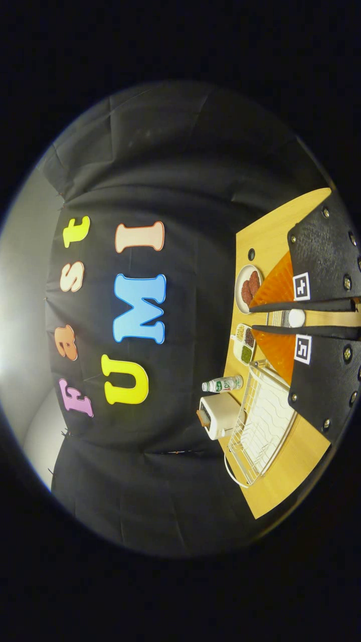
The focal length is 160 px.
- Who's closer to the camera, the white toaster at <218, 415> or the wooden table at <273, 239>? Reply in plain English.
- When the white toaster at <218, 415> and the wooden table at <273, 239> are compared by distance to the camera, the closer is the wooden table.
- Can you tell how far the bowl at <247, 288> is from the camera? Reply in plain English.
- The z-distance from the camera to the bowl at <247, 288> is 23.8 inches.
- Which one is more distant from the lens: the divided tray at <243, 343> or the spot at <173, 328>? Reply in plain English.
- Ranking the divided tray at <243, 343> and the spot at <173, 328> by depth, the farther comes out as the spot at <173, 328>.
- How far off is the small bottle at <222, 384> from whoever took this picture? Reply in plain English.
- The distance from the camera to the small bottle at <222, 384> is 23.3 inches.
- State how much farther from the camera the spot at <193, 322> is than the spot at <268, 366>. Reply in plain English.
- The additional distance from the camera to the spot at <193, 322>, beyond the spot at <268, 366>, is 15.0 inches.
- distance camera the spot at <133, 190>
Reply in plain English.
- Looking through the camera, the spot at <133, 190> is about 26.1 inches away.
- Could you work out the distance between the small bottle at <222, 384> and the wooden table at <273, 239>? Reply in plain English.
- Measured in 3D, the distance from the small bottle at <222, 384> to the wooden table at <273, 239> is 22.6 inches.
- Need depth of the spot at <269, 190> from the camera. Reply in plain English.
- The z-distance from the camera to the spot at <269, 190> is 23.2 inches.
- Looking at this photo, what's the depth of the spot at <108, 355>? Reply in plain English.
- Relative to the camera, the spot at <108, 355> sits at a depth of 30.1 inches.
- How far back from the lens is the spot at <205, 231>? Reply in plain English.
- The spot at <205, 231> has a depth from the camera of 31.6 inches.
